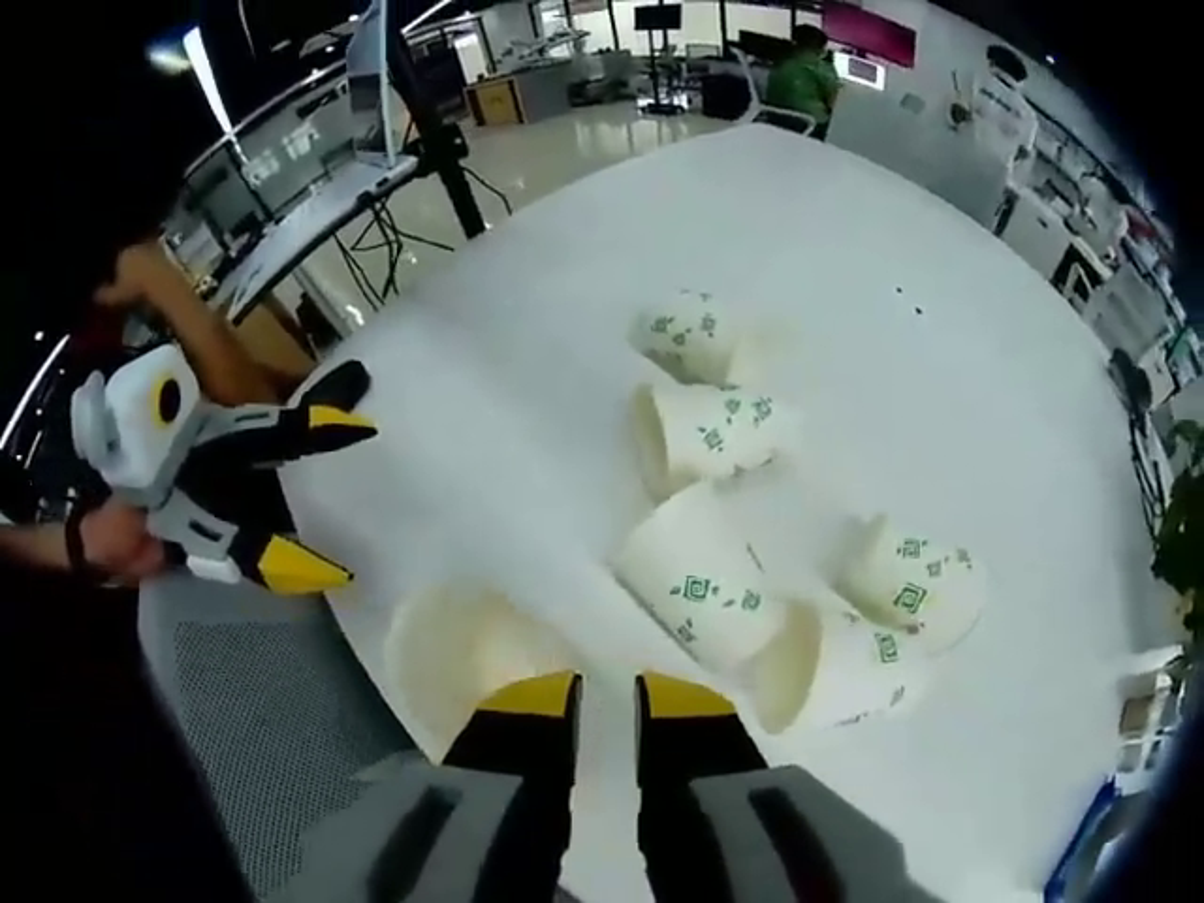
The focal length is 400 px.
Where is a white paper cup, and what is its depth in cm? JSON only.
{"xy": [691, 572], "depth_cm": 17.4}
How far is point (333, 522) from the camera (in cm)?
28.4
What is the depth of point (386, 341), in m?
0.37
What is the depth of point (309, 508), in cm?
29.4
